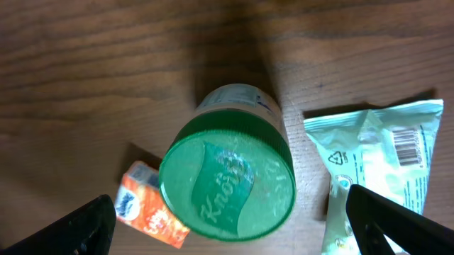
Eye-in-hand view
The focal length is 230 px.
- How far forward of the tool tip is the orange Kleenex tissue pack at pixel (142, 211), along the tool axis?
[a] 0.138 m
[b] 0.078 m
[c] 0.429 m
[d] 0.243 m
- b
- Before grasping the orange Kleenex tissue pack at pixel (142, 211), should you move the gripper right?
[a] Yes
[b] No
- b
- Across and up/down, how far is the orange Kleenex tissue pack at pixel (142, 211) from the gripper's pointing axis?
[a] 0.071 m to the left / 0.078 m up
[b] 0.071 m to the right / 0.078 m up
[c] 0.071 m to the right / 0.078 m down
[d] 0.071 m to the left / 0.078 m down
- d
